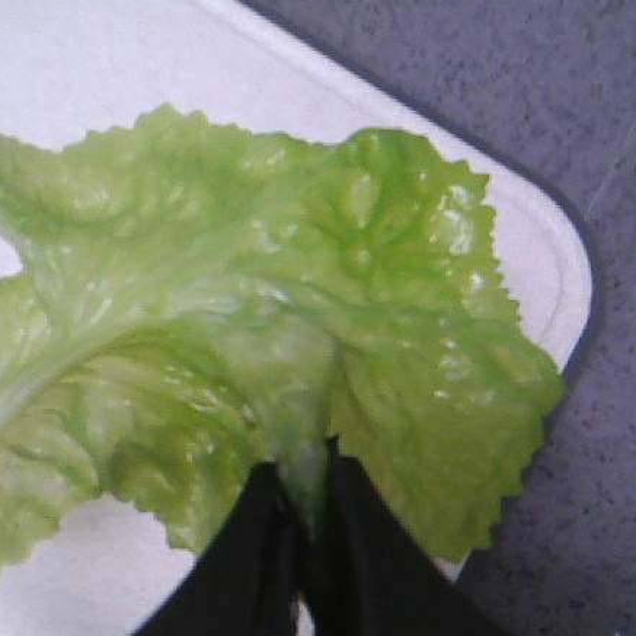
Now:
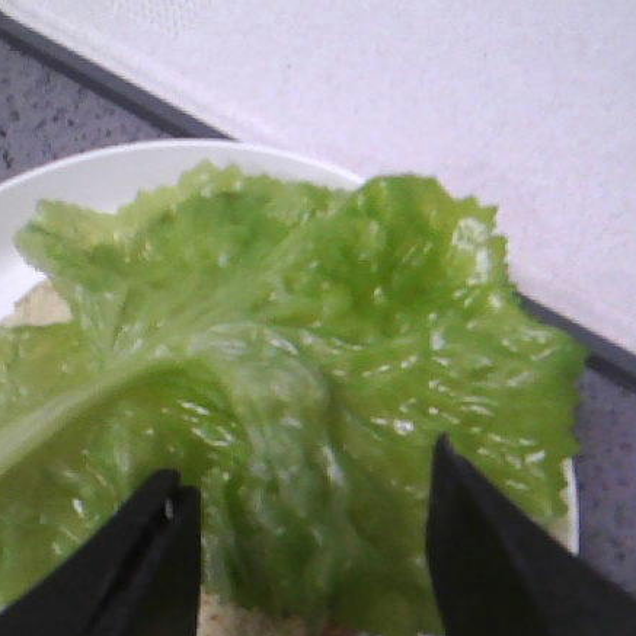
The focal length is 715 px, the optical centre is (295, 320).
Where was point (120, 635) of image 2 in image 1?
on the gripper
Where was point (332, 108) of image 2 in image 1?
out of view
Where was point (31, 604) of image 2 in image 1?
on the gripper
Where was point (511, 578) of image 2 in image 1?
on the gripper
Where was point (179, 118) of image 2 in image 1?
out of view
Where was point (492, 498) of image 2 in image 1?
on the gripper
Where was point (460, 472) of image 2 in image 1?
on the gripper
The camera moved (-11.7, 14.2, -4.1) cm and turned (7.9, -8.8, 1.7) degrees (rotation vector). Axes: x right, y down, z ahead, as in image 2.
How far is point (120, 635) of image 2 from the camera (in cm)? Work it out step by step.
Match in image 1: it moves with the camera, so can't triangulate
Estimated depth ≈ 7.7 cm
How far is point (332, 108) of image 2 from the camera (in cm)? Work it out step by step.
Match in image 1: out of view, so can't triangulate
Estimated depth ≈ 22.9 cm
